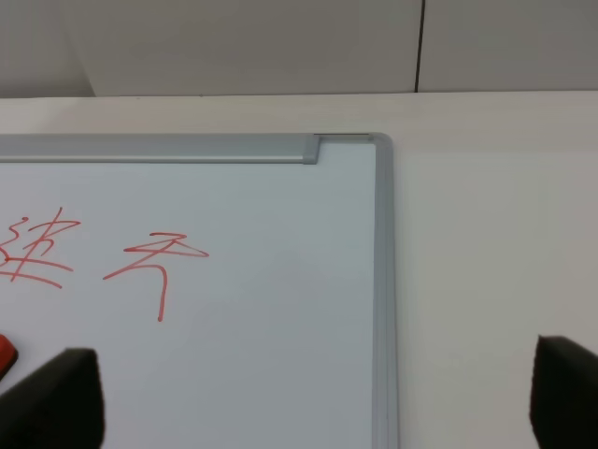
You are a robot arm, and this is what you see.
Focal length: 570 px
left or right from the jaws to the whiteboard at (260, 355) - left
L/R of the eraser at (9, 354) w.r.t. gripper - left
fingertips to the eraser at (9, 354) along approach axis - 0.27 metres
the whiteboard range from camera - 0.42 metres
